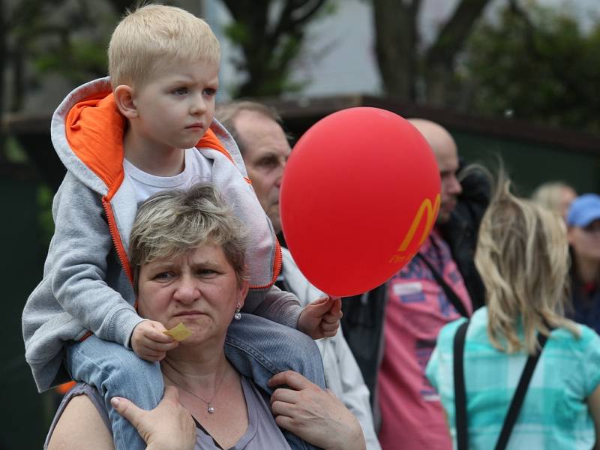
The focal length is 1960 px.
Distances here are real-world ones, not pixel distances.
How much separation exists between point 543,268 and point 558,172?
38.1 ft

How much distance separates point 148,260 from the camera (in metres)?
5.08

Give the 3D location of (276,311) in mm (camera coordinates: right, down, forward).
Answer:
(-70, 256, 5805)

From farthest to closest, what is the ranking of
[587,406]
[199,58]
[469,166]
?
1. [469,166]
2. [587,406]
3. [199,58]

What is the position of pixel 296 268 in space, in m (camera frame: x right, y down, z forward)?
(-0.01, 0.16, 7.18)

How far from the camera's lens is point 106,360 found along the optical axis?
4844 mm

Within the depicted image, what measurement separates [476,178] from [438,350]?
279cm

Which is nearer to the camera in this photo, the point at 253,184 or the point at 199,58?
the point at 199,58

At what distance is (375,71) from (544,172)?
2210 cm

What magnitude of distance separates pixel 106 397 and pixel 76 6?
2523 centimetres

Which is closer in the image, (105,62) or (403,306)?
(403,306)

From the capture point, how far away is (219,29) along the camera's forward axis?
21.2m

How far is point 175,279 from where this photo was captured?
517 cm

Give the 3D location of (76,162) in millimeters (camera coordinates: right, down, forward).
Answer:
(-580, -162, 5090)

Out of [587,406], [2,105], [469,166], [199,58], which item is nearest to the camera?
[199,58]

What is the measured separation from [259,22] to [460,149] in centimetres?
553

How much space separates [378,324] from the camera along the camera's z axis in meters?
8.18

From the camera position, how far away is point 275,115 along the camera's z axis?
7.99 m

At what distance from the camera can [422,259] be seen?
8.95 meters

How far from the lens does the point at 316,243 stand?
519cm

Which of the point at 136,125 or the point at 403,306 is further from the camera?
the point at 403,306

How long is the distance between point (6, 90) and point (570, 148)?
42.8 ft

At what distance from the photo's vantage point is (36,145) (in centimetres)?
1419
